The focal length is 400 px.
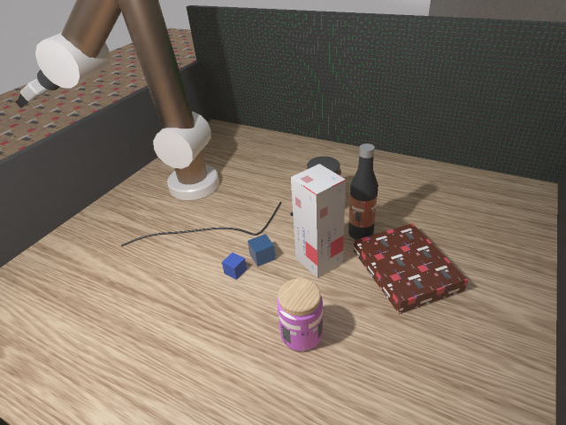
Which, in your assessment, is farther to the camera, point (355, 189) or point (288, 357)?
point (355, 189)

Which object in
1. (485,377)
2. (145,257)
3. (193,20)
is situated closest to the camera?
(485,377)

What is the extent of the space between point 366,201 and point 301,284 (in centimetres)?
27.3

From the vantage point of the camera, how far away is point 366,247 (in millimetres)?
870

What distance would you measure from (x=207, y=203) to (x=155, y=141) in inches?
8.28

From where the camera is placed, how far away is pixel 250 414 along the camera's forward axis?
63.8 centimetres

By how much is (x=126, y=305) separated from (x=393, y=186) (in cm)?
73.6

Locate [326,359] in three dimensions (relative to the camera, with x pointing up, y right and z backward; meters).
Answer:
(-0.259, 0.077, -0.705)

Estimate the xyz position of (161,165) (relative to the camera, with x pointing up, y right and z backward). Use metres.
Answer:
(0.151, -0.387, -1.275)

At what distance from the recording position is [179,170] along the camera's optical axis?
3.571 feet

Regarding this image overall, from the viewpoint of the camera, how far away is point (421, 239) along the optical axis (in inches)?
34.60

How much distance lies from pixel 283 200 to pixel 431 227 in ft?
1.25

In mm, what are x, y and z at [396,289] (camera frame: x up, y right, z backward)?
(-149, 219, -773)

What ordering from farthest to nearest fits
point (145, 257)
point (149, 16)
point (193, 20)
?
point (193, 20) > point (145, 257) > point (149, 16)

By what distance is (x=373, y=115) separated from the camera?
1.20m

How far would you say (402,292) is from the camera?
2.516 feet

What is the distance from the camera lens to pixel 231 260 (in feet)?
2.83

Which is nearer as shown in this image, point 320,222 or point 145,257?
point 320,222

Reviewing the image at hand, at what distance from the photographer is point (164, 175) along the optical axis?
1224 millimetres

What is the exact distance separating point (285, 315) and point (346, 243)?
32.0cm

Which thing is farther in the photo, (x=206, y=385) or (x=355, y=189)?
(x=355, y=189)

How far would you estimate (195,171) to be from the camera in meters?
1.09

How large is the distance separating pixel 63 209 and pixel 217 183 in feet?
1.35
